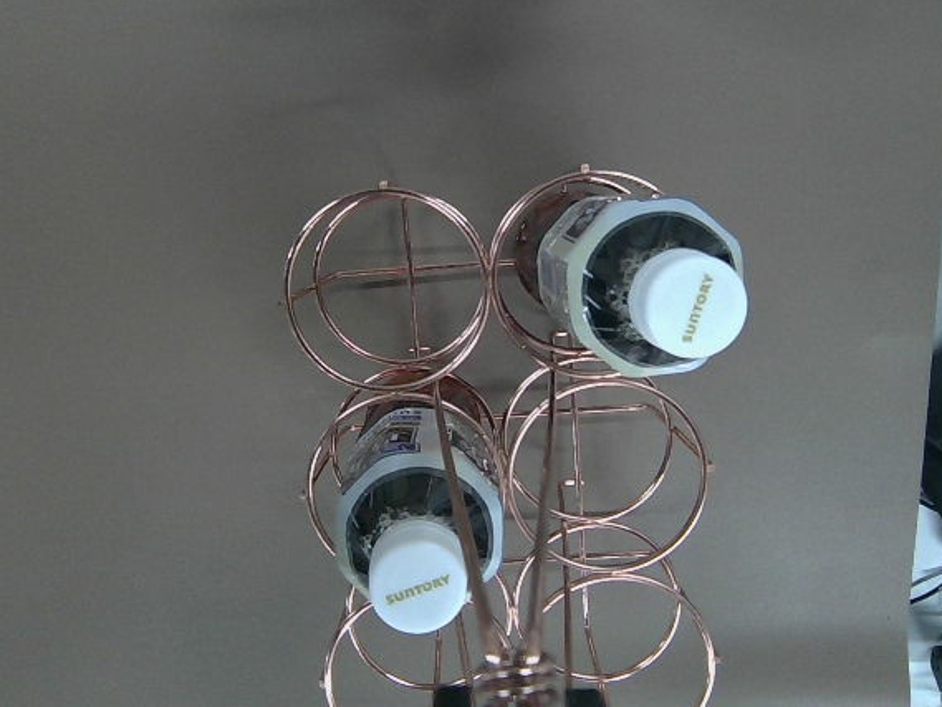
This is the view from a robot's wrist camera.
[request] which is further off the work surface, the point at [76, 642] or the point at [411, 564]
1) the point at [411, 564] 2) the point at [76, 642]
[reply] 1
